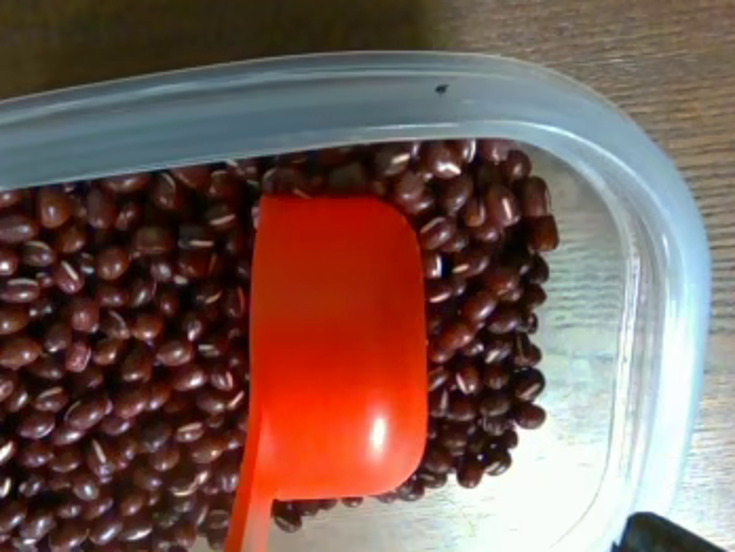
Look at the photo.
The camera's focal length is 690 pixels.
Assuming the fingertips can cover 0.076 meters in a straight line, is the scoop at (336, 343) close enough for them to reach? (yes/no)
Yes

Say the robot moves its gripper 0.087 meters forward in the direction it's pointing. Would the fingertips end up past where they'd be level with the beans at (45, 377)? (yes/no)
Yes

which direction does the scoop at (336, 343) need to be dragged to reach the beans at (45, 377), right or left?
Left

